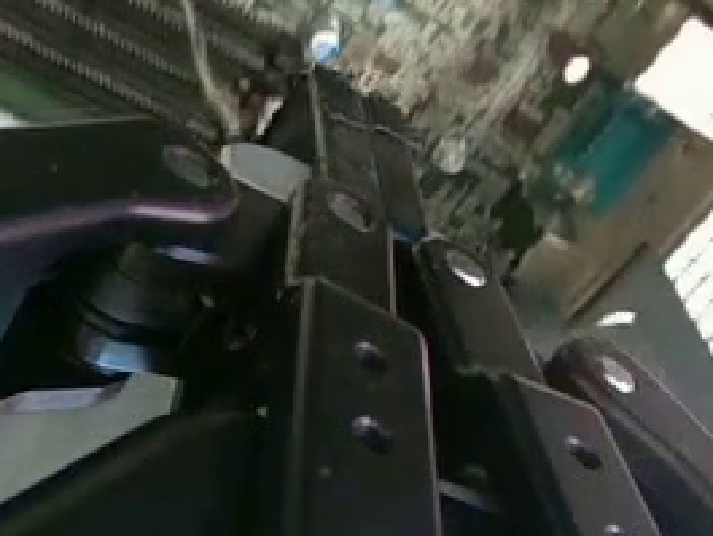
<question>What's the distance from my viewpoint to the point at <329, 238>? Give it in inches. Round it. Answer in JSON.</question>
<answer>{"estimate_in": 4}</answer>
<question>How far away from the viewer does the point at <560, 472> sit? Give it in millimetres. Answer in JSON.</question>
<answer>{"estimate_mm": 91}</answer>
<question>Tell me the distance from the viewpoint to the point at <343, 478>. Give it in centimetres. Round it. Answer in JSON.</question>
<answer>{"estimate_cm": 8}</answer>
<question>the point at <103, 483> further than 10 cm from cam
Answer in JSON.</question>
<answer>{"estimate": false}</answer>
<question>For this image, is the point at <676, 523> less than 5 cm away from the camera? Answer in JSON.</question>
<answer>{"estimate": false}</answer>
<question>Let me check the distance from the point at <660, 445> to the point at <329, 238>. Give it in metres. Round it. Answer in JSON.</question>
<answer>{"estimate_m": 0.04}</answer>
